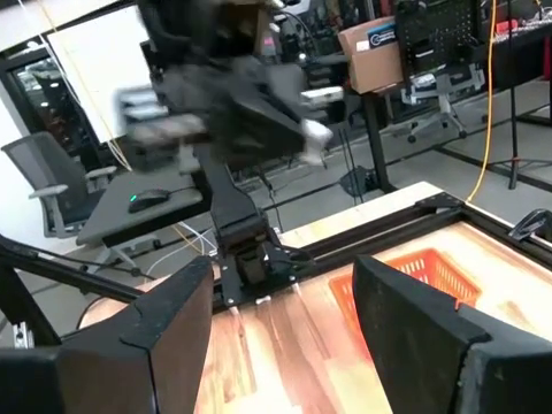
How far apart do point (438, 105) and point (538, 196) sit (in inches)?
63.19

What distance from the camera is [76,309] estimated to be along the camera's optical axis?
2360mm

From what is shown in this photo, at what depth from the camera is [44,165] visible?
2.502m

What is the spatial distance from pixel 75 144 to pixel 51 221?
41.08 inches

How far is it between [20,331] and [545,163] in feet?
9.280

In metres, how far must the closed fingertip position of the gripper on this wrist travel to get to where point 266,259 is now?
0.519

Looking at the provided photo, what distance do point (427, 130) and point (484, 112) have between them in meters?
0.475

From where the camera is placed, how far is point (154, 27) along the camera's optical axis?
0.960 ft

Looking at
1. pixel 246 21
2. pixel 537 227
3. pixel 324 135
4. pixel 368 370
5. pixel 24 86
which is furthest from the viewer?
pixel 24 86

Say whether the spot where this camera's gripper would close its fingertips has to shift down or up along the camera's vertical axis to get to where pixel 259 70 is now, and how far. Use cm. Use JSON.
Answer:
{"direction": "up", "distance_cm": 11.7}

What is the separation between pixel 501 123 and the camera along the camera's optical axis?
9.976ft

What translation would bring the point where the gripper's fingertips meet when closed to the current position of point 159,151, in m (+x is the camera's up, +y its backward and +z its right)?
(0.057, -0.145, -0.085)

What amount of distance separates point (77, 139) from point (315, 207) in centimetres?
220.1

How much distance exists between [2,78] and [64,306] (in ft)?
6.759

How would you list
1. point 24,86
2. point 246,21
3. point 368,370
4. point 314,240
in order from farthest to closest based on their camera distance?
1. point 24,86
2. point 314,240
3. point 368,370
4. point 246,21

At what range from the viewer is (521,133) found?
9.548 feet

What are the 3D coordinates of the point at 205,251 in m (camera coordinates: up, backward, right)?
(-0.317, -2.650, -0.510)

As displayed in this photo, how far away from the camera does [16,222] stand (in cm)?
281.3

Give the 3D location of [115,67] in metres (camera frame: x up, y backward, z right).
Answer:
(1.070, -2.763, -1.228)

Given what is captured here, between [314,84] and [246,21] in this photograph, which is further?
[314,84]

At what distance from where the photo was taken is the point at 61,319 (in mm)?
2313

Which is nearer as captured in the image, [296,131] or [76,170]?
[296,131]

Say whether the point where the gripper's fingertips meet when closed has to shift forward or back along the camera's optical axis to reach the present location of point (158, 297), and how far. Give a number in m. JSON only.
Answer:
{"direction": "back", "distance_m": 0.035}

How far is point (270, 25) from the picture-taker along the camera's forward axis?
0.923ft

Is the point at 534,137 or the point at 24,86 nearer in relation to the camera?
the point at 534,137

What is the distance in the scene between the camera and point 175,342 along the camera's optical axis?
6.8 centimetres

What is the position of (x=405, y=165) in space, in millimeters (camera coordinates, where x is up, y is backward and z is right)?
(335, -3030, 1025)
